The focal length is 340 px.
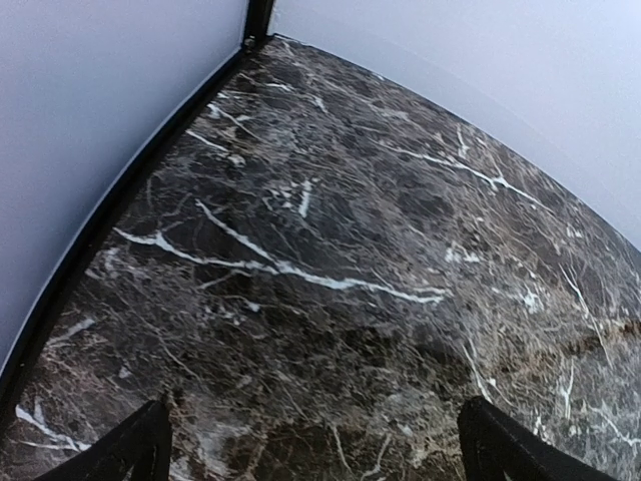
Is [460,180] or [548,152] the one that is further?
[548,152]

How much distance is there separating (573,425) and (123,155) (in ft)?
1.802

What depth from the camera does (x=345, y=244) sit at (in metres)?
0.291

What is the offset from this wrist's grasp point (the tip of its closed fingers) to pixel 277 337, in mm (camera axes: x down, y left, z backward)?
(15, 27, -149)

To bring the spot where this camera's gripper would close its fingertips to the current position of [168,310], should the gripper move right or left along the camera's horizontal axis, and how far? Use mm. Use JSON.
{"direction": "left", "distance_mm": 105}

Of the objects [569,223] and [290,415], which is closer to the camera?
[290,415]

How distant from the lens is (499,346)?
284 mm

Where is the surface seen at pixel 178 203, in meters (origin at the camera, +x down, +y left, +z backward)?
(-0.031, 0.110, -0.268)

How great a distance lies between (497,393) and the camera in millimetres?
262

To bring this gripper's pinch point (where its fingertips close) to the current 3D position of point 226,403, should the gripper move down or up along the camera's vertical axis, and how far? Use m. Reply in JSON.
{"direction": "down", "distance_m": 0.055}

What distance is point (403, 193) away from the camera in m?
0.336

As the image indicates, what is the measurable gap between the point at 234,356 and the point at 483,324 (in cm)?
22.5

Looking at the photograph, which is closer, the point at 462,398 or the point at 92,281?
the point at 92,281

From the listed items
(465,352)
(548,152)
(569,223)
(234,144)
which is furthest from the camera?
(548,152)

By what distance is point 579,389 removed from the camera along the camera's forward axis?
0.286 metres

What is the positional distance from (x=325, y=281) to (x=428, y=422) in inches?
5.62

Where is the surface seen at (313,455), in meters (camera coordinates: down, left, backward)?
(0.148, -0.001, -0.207)

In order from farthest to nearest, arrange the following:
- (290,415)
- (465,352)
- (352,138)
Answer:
(352,138)
(465,352)
(290,415)

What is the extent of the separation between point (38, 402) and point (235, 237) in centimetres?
20.1

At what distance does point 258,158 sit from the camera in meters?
0.310

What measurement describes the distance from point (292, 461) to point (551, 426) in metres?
0.267

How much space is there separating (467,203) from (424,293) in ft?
0.439

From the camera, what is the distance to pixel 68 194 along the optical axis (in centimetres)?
22.9

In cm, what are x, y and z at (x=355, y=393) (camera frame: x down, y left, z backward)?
(11.1, -3.2, -23.5)

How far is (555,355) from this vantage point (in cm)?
29.7

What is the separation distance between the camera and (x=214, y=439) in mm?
196

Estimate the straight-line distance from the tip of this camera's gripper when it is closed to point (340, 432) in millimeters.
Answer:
151
